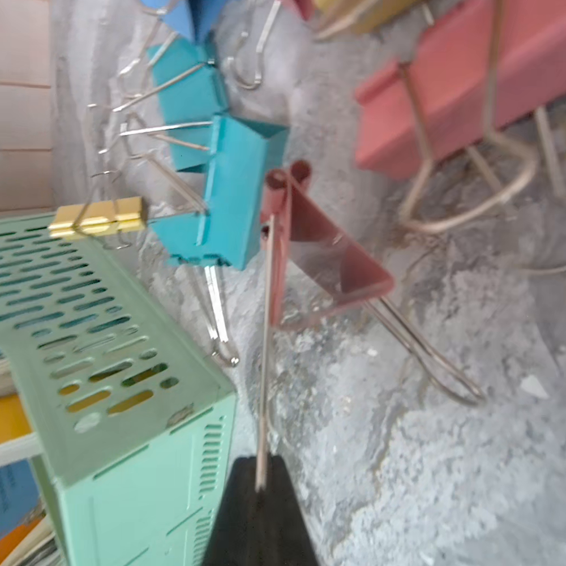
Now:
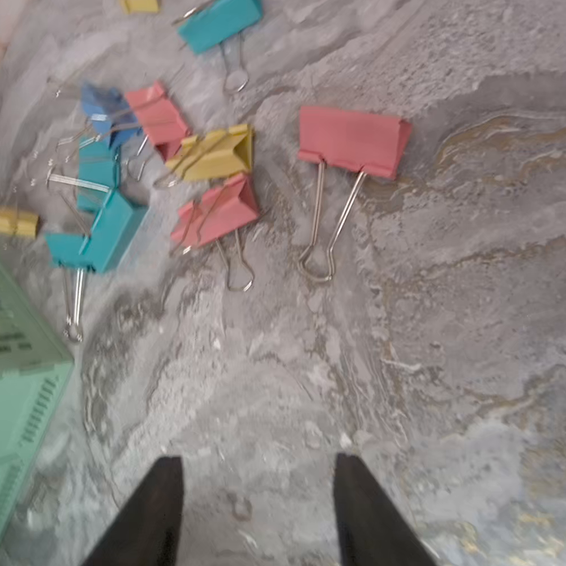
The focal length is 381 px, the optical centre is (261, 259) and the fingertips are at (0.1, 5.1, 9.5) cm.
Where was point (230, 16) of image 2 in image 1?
out of view
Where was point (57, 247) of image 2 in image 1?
[171, 238]
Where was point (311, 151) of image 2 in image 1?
out of view
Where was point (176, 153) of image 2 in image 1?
out of view
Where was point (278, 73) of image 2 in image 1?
out of view
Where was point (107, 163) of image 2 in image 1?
[199, 76]
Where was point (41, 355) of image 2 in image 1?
[192, 392]
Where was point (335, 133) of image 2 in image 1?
out of view
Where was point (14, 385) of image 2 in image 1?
[168, 447]
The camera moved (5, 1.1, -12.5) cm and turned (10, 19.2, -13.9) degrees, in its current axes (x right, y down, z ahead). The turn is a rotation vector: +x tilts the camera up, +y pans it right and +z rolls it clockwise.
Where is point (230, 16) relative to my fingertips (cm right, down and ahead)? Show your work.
Same point in image 1: out of view, so can't triangulate
Estimated depth ≈ 22.7 cm
Right of the camera ≈ -1.9 cm
Down from the camera ≈ -13.5 cm
From the fingertips = (right, down, depth) - fingertips = (-1.9, -13.5, 22.7) - (0.1, 5.1, 9.5) = (-2.0, -18.6, 13.2) cm
Between the fingers? no
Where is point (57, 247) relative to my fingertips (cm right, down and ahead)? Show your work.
Same point in image 1: (171, 238)
Lens distortion: small
With the camera's turn undone = (171, 238) rotated by (-10, -19.2, 13.9) degrees = (20, 265)
Shift in x = 20 - 57 = -37 px
Pixels from centre = 20 - 261 = -241 px
Depth = (focal length · move right - pixels from centre · move ahead) / shift = (381 · 5 - (-241) · (-12.5)) / (-37) = (1905 - 3012.5) / (-37) = -1107.5 / (-37) = 29.9 cm
Right of the camera = (x - centre x) · depth / focal length = (57 - 261) · 29.9 / 381 = -16.0 cm
Down from the camera = (y - centre y) · depth / focal length = (247 - 259) · 29.9 / 381 = -0.9 cm
From the fingertips = (right, down, depth) - fingertips = (-16.0, -0.9, 29.9) - (0.1, 5.1, 9.5) = (-16.1, -6.0, 20.4) cm
Between the fingers? no
